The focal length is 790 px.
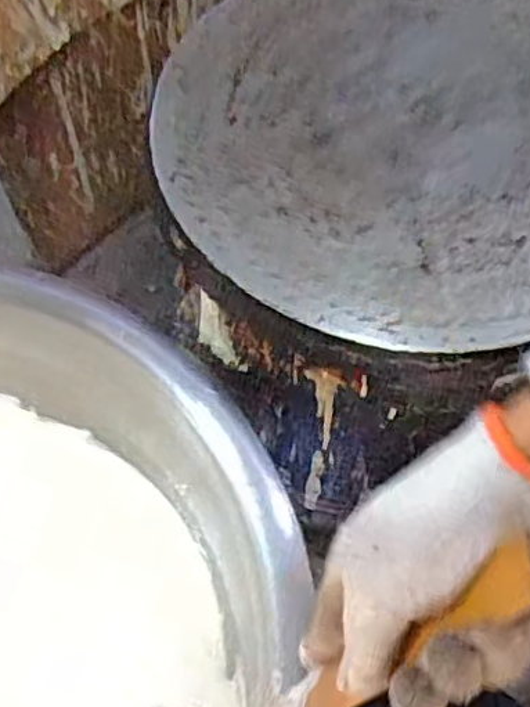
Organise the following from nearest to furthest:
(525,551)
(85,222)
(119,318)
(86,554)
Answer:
(525,551) → (119,318) → (86,554) → (85,222)

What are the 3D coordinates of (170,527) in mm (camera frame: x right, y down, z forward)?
(-85, 158, 706)

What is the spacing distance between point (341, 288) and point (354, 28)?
0.26m

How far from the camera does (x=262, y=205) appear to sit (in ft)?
1.86

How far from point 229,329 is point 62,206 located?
2.467 ft

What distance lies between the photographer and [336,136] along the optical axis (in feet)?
1.94

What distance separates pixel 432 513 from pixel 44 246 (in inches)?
44.97

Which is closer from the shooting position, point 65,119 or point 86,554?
point 86,554

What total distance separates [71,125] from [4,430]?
0.61 m

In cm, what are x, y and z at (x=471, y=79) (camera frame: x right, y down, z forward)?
(16.1, -21.2, 62.3)

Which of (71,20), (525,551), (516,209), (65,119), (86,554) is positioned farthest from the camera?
(65,119)

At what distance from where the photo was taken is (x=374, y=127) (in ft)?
1.94

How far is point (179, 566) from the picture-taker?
687 mm

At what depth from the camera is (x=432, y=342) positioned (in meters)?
0.51

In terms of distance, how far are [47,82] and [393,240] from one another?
0.73 meters

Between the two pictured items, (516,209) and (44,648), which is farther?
(44,648)

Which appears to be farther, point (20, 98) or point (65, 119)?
point (65, 119)

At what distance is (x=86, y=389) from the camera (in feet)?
2.24

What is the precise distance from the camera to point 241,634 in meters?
0.58

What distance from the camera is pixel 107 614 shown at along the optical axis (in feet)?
2.23

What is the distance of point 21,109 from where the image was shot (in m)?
1.09

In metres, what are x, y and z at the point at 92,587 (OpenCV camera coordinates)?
(-0.154, 0.209, 0.697)

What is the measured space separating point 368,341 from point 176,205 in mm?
170
